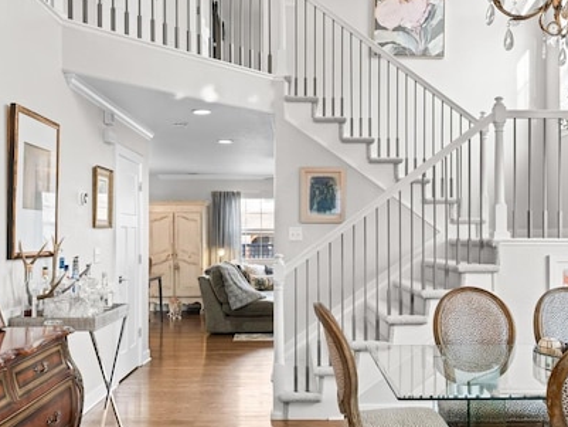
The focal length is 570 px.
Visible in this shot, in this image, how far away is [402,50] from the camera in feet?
20.8

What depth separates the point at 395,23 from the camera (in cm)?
634

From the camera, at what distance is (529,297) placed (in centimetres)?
398

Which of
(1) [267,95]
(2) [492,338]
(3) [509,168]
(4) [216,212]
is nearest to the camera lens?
(2) [492,338]

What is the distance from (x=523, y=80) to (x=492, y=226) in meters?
2.88

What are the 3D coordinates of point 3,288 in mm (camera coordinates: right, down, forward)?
(-1587, 429, 3284)

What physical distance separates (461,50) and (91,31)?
4.06 m

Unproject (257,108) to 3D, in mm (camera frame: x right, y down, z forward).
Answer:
(-226, -897, 4930)

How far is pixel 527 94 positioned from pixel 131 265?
469cm

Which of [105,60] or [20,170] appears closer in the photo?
[20,170]

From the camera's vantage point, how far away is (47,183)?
3.81 metres

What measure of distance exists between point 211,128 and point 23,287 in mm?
2765

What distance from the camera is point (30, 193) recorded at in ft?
11.7

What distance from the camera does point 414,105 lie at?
569 cm

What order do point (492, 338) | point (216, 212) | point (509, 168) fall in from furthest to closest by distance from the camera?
point (216, 212) > point (509, 168) > point (492, 338)

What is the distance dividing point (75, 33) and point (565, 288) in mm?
3642

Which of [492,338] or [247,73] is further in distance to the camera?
[247,73]

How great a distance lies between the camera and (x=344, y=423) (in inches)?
101

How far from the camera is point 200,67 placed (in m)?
4.56

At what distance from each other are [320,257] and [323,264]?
0.07m

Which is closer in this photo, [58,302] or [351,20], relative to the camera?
[58,302]

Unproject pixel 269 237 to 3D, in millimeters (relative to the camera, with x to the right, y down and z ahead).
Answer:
(-260, 460, 10729)

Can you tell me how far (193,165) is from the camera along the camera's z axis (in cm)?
897
